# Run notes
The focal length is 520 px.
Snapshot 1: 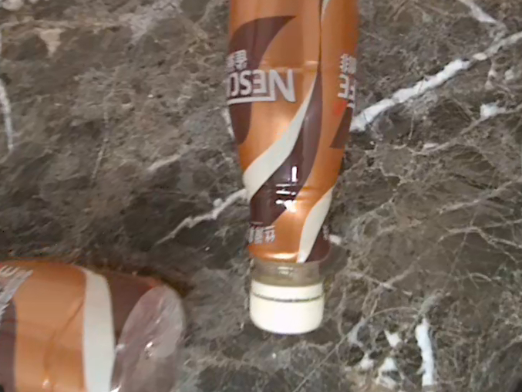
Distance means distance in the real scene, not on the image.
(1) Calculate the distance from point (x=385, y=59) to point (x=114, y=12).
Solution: 5.9 inches
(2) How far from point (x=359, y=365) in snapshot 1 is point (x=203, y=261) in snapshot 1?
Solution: 3.3 inches
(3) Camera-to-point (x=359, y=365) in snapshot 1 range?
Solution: 9.8 inches
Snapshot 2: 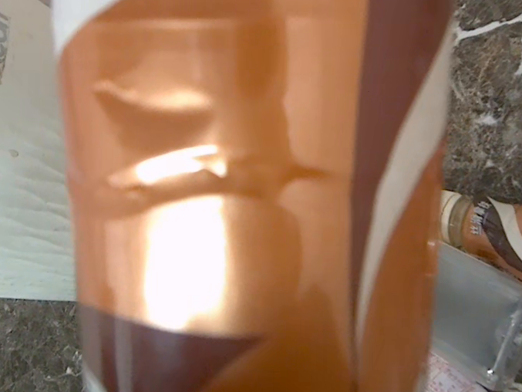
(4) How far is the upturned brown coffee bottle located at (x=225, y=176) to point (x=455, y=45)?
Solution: 15.4 inches
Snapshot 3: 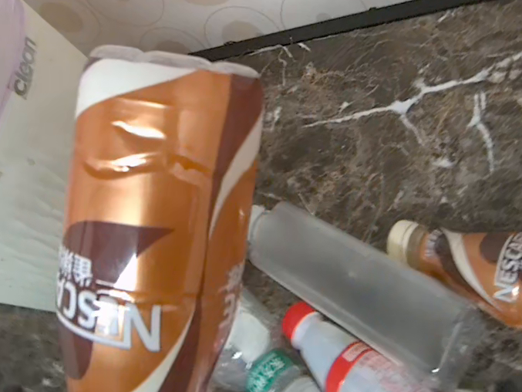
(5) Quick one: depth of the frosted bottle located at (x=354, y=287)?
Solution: 15.3 inches
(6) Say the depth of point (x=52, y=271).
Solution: 18.3 inches
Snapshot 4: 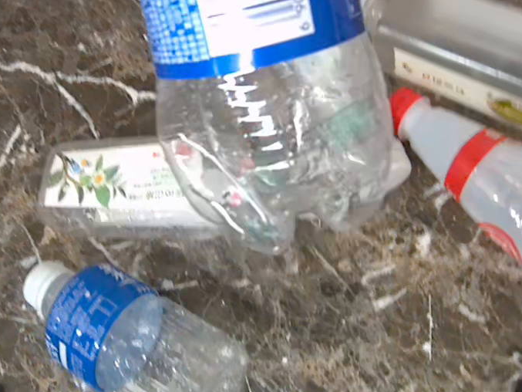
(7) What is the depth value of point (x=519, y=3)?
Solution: 14.5 inches
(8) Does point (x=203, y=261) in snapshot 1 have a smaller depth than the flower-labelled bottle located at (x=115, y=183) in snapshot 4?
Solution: yes
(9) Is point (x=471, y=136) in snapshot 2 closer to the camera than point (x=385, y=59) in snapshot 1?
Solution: no
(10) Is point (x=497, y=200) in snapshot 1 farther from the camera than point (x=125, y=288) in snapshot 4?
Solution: no
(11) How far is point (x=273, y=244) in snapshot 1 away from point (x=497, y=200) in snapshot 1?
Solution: 4.2 inches
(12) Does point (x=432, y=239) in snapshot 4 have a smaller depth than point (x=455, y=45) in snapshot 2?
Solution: yes
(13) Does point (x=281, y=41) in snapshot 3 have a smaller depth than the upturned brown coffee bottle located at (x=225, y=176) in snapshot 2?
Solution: no
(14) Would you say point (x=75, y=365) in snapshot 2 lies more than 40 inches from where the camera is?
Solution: no
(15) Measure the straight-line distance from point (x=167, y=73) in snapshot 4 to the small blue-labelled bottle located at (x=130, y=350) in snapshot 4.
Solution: 9.1 inches
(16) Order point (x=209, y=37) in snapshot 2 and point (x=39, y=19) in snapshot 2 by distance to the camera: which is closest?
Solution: point (x=209, y=37) in snapshot 2
